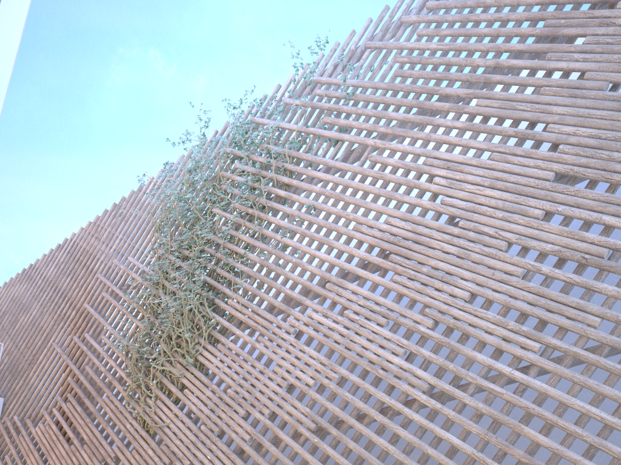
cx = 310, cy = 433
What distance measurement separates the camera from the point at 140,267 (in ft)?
11.3

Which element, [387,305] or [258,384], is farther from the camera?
[258,384]

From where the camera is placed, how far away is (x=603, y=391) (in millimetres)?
1607

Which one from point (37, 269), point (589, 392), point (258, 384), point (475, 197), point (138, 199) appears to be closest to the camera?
point (475, 197)

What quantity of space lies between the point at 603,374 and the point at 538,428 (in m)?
0.44

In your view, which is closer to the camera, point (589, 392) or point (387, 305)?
point (387, 305)

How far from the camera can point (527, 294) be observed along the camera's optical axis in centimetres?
184

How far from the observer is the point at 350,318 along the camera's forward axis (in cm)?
228

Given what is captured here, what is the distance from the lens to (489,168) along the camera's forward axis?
2.11m

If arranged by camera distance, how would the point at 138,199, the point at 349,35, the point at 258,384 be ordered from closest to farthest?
the point at 258,384 → the point at 349,35 → the point at 138,199

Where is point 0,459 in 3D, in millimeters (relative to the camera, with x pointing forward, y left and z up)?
(3765, 2341, -204)

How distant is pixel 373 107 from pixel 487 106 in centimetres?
73

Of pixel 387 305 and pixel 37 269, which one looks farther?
pixel 37 269

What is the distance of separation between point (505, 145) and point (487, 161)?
89 mm

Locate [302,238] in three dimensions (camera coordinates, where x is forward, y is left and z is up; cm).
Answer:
(271, 4, 106)

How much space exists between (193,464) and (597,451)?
1.89 metres

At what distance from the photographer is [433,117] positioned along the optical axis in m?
2.36

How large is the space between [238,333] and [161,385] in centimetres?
63

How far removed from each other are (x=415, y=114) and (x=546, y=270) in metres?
1.25

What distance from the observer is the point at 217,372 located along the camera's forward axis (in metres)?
2.67

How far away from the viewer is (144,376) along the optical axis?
3.03 m

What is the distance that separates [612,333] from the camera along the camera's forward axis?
1696mm

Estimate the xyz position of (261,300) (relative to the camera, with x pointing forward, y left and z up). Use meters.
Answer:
(2.74, 0.27, 0.73)
